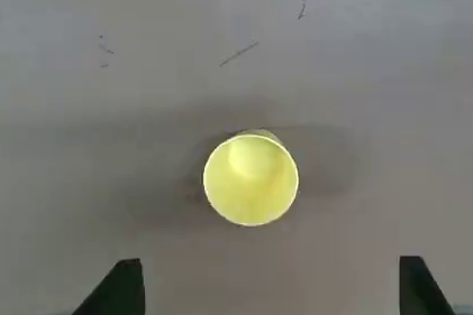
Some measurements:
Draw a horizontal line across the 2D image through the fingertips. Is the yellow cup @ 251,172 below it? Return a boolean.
false
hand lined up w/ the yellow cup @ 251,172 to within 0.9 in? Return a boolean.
false
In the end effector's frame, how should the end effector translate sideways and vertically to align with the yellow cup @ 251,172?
left: 3.8 cm and down: 3.7 cm
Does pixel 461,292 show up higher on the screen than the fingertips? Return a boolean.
false
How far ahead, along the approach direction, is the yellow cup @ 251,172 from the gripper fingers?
25.5 cm
